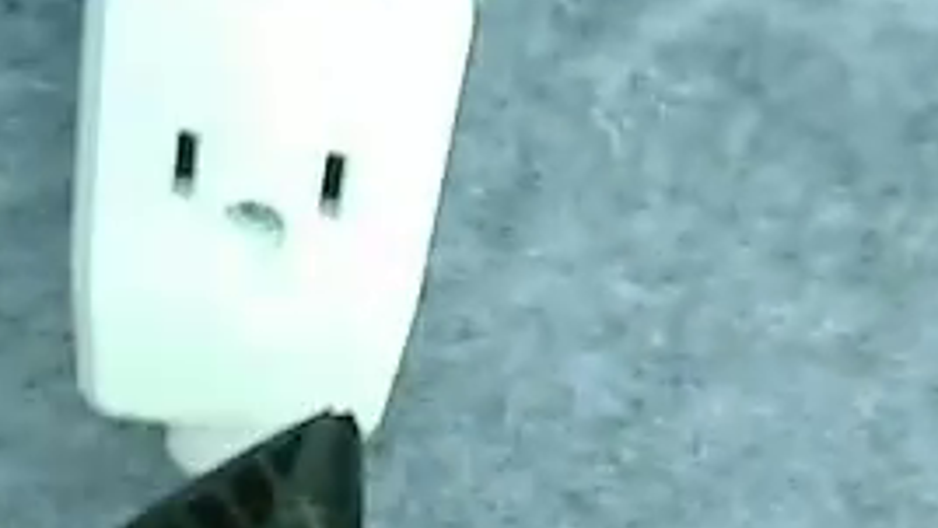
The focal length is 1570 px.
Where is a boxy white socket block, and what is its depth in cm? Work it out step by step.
Pixel: (274, 5)
Edges: (80, 141), (439, 201)
Size in the image = √((439 - 80)² + (201 - 141)²) = 364 px
True size ≈ 3.0 cm
Distance = focal length · true size / size in the image = 1570 · 3.0 / 364 = 12.9 cm
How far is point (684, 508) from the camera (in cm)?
17.4
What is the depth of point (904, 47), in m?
0.145
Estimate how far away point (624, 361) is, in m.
0.163
